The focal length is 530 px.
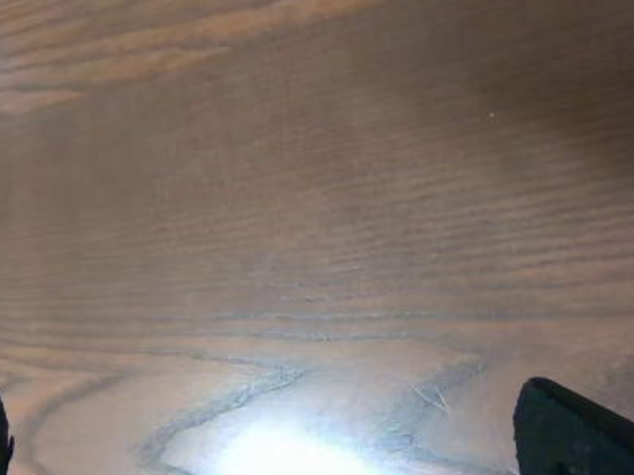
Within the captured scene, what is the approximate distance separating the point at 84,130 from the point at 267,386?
19.8 cm

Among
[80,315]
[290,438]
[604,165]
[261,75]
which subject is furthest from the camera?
[80,315]

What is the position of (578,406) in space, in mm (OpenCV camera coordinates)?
(39, 25, 84)

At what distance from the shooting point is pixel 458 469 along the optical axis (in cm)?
24.3

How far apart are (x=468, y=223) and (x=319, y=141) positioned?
8.4 centimetres

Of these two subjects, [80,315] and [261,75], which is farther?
[80,315]

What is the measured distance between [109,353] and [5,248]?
0.111 meters

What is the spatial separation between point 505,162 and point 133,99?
213 mm

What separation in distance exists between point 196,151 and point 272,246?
7.3 centimetres

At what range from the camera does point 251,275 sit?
279 millimetres

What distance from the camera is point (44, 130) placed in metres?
0.331

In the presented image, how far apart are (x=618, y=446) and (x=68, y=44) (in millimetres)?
365

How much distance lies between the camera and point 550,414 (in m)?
0.084

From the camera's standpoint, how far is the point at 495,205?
249mm

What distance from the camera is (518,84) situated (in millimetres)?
250

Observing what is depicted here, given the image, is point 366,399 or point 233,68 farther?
point 233,68

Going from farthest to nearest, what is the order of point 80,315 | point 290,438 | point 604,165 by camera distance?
point 80,315 > point 290,438 > point 604,165

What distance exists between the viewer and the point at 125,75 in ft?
1.035

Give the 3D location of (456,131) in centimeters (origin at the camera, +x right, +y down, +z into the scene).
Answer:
(6.5, -5.0, 25.6)

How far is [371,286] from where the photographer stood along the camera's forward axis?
0.261 metres

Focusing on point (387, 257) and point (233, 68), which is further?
point (233, 68)

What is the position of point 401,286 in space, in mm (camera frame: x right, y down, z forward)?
(39, 23, 257)

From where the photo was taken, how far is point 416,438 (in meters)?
0.249
